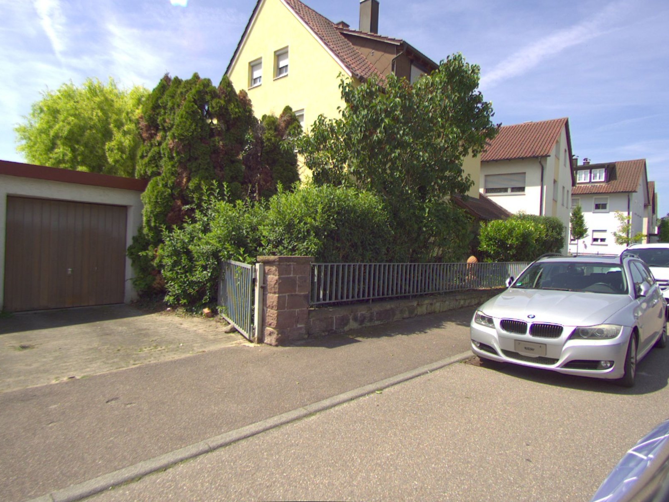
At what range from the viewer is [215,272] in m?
7.43

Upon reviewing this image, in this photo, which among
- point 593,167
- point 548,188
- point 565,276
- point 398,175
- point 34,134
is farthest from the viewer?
point 593,167

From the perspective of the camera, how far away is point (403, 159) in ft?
28.2

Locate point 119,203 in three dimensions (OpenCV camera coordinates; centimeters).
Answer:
(-463, -99, 865)

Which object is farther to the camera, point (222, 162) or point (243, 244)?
point (222, 162)

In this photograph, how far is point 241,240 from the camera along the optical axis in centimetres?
714

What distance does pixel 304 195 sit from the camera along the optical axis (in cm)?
699

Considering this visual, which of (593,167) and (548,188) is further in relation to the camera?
(593,167)

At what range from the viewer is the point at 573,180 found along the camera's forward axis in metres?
33.3

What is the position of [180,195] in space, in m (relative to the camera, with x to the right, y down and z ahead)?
(-3.23, -1.12, 8.50)

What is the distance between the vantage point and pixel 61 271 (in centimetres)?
802

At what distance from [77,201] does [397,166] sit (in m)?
6.87

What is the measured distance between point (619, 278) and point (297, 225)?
491cm

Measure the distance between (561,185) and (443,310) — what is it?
80.8 ft

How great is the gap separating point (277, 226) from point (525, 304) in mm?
3868

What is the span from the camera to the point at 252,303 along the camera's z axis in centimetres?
590

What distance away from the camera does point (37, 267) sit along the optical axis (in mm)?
7684

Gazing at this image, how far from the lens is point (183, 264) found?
791 cm

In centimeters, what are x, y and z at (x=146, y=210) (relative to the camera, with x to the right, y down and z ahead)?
(-389, -80, 833)

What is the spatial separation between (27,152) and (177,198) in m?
8.27

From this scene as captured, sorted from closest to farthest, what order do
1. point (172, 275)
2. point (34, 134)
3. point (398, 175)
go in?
point (172, 275) < point (398, 175) < point (34, 134)

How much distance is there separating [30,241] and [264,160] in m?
4.88

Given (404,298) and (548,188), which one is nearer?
(404,298)
